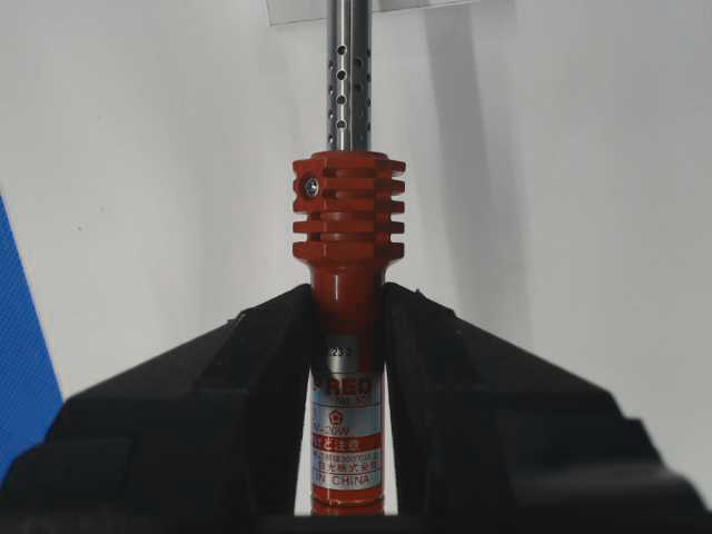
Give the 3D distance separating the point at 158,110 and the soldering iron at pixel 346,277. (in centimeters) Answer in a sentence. From the point at 158,110 to the soldering iron at pixel 346,277 it is 9.4 centimeters.
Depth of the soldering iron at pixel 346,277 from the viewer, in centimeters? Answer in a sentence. The range from the camera to the soldering iron at pixel 346,277 is 15.4 centimeters.
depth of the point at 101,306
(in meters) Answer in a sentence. Seen from the camera, the point at 101,306 lies at a depth of 0.230 meters.
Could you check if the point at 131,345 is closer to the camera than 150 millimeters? no
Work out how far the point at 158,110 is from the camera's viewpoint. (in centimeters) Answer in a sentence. Looking through the camera, the point at 158,110 is about 21.2 centimeters away.
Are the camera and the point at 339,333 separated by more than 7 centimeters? yes
